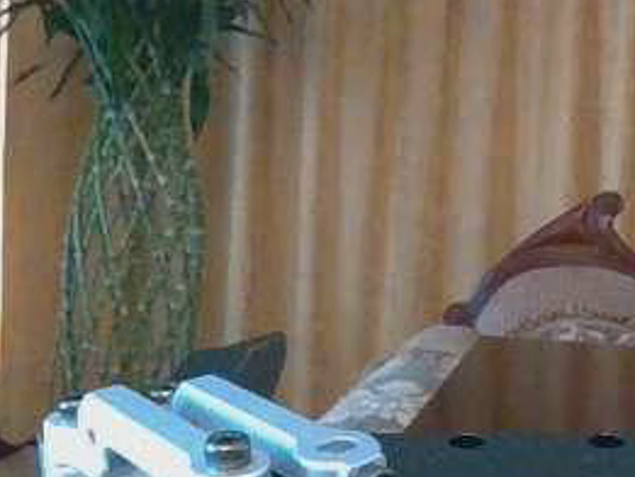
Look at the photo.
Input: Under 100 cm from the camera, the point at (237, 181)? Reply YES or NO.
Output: NO
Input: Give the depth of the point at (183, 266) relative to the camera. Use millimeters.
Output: 2276 mm
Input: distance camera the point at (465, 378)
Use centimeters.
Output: 77.6 cm
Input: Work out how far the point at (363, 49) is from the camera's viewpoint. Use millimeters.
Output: 2664 mm
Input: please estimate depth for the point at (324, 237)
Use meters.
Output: 2.734 m
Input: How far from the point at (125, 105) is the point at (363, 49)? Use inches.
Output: 31.5 in
